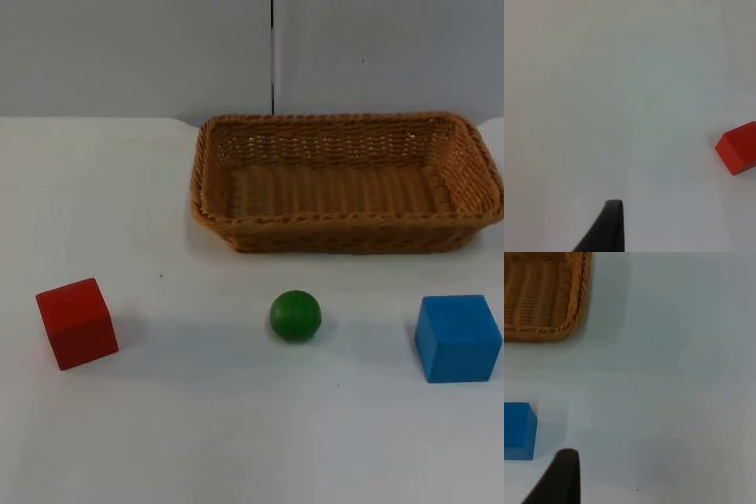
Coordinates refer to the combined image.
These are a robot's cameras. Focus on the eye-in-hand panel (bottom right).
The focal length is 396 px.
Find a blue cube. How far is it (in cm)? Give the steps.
Pixel: (506, 430)
Opposite edges: (505, 459), (507, 402)
Size in pixels = sqrt((507 - 505)^2 + (459 - 402)^2) = 57 px
Physical size ≈ 6.2 cm
Distance = focal length * physical size / size in pixels = 396 * 6.2 / 57 = 43.1 cm
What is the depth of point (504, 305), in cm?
53.4
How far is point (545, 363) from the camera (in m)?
0.499
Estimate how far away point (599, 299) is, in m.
0.544
